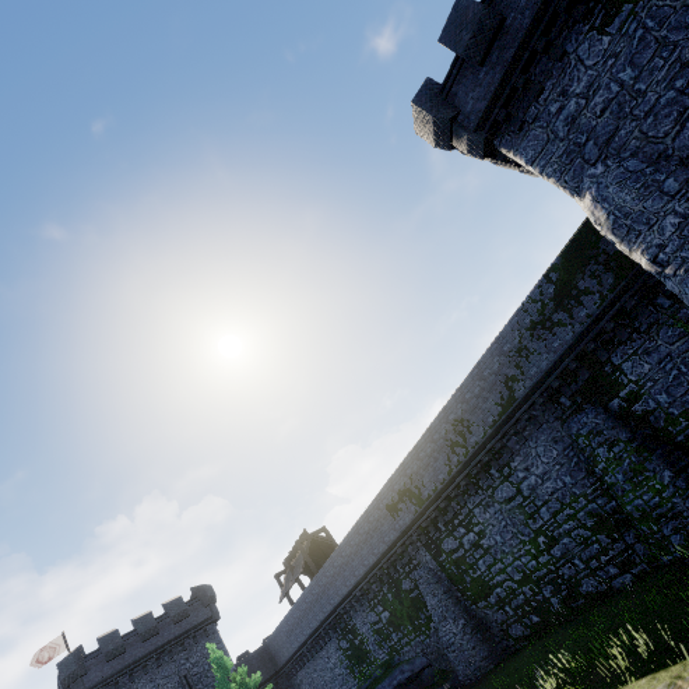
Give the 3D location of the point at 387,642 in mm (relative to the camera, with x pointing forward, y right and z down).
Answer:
(27430, 2891, 19509)

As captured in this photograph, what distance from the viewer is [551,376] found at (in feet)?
58.0

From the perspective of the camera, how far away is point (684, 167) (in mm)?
11900

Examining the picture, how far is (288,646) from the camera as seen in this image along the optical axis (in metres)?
36.0

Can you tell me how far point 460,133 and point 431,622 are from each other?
81.8 ft

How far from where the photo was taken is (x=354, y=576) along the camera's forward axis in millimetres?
28310

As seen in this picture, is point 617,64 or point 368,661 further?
point 368,661

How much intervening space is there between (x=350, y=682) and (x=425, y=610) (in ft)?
40.4

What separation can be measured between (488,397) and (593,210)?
901 cm

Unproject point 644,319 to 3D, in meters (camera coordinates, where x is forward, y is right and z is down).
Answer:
(15.28, 10.49, -0.80)

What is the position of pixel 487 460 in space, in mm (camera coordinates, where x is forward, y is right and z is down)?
(20240, 6721, 5508)

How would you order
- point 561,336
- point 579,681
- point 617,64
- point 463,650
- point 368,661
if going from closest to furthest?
point 579,681 → point 617,64 → point 561,336 → point 463,650 → point 368,661

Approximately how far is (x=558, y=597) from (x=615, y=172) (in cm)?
1728

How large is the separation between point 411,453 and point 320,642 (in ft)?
68.2

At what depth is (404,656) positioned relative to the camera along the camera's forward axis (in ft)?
86.7

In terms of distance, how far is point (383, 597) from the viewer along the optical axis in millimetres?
27202

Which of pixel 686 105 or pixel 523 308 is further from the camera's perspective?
pixel 523 308

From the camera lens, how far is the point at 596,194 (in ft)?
43.3

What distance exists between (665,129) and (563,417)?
1041 cm

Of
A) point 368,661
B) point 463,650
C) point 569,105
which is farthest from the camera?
point 368,661

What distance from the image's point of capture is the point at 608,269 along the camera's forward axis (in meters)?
15.7

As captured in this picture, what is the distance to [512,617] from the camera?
67.3 ft
